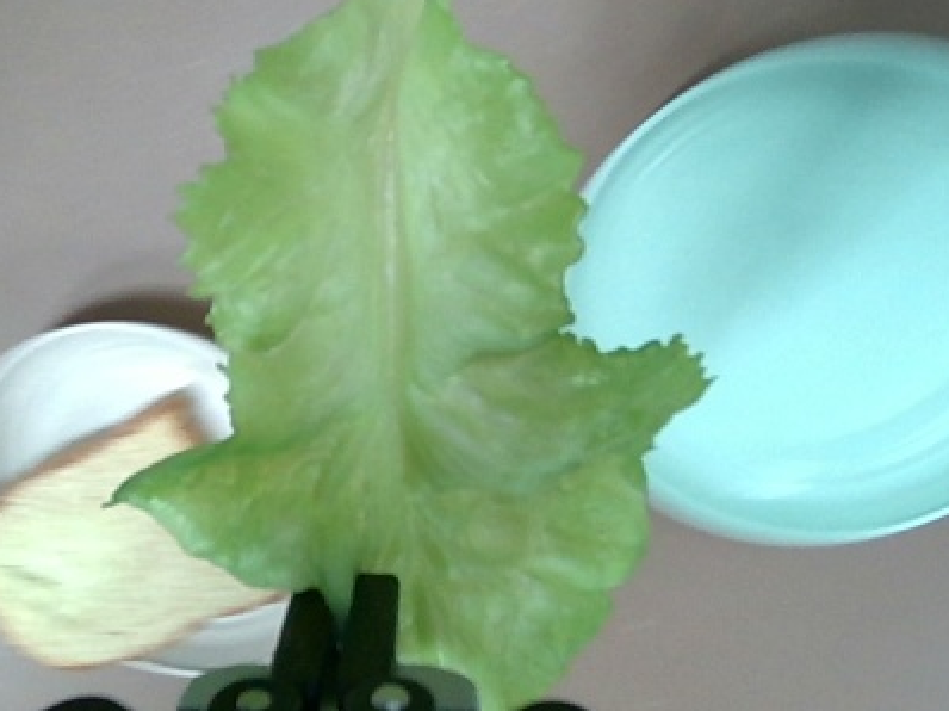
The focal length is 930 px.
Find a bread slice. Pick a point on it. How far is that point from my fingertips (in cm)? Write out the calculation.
Where the fingertips would meet: at (350, 630), depth ≈ 16.4 cm
Bread slice: at (87, 557), depth ≈ 45.4 cm
Ahead = object depth − fingertip depth = 45.4 − 16.4 = 29.0 cm
Right of the fingertips ≈ -14.9 cm
Down from the fingertips ≈ 7.0 cm
Straight-line distance = √(ahead² + right² + down²) = √(29.0² + (-14.9)² + 7.0²) = 33.3 cm
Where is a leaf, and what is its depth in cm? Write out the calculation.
Position in the image: (399, 363)
Edge pixels: (292, 588), (548, 113)
Span in the image = √((548 − 292)² + (588 − 113)²) = 540 px
Actual span ≈ 9.0 cm
Distance = focal length × actual span / span in the image = 930 × 9.0 / 540 = 15.5 cm
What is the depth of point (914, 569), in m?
0.40
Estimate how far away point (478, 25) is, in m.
0.35
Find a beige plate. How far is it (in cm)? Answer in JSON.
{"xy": [60, 399], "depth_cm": 45.2}
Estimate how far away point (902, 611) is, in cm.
41.0
